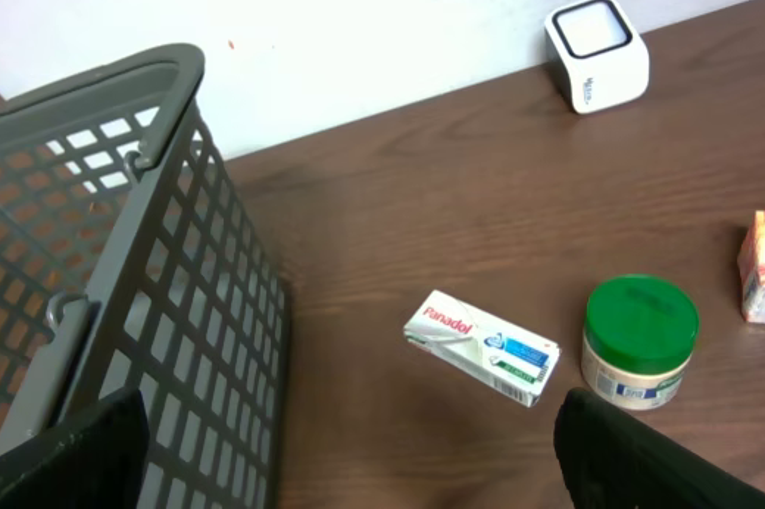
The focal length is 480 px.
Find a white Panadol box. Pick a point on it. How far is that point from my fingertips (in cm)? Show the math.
Where the fingertips would meet: pixel (347, 413), depth: about 9.5 cm
White Panadol box: pixel (490, 347), depth: about 38.7 cm
Ahead = object depth - fingertip depth = 38.7 - 9.5 = 29.2 cm
Right of the fingertips: about 11.3 cm
Down from the fingertips: about 5.0 cm
Straight-line distance = sqrt(ahead^2 + right^2 + down^2) = sqrt(29.2^2 + 11.3^2 + 5.0^2) = 31.7 cm
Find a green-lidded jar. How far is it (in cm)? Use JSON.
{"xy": [640, 324], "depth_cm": 30.7}
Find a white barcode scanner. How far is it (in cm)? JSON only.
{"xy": [599, 55], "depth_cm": 54.1}
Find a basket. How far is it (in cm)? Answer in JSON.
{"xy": [72, 256], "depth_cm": 48.6}
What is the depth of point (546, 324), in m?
0.418
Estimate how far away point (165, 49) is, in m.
0.347
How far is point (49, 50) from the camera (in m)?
0.634
